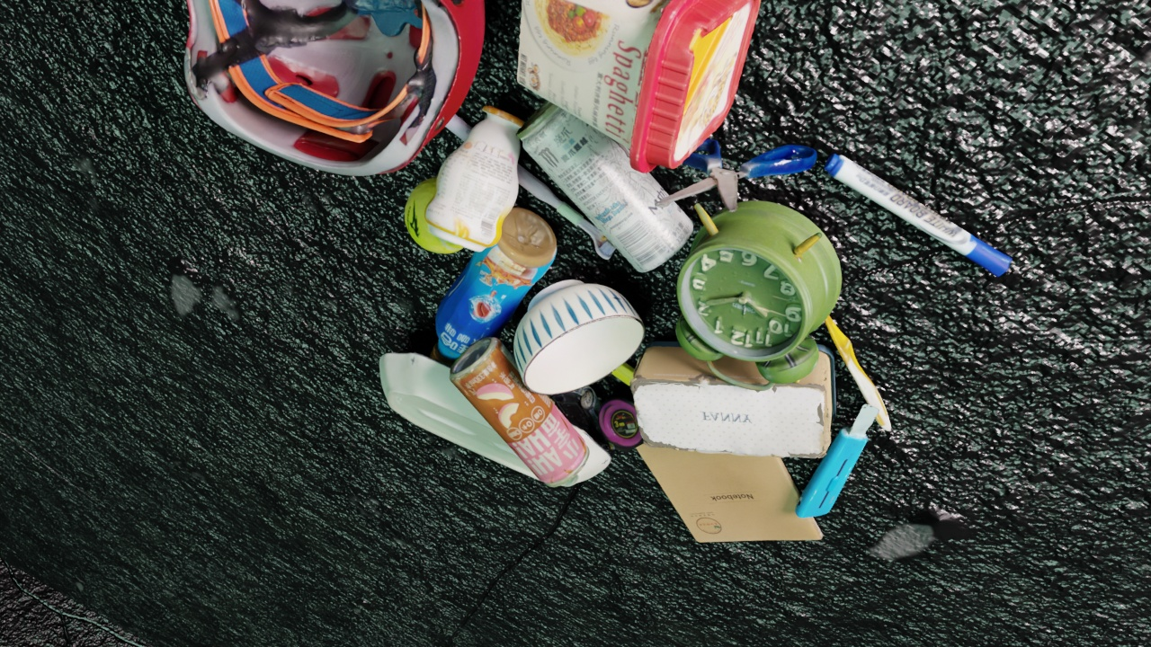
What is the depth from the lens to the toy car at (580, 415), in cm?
84.6
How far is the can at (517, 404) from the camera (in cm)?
76.2
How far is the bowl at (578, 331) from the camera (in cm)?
73.0
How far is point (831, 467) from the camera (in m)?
0.746
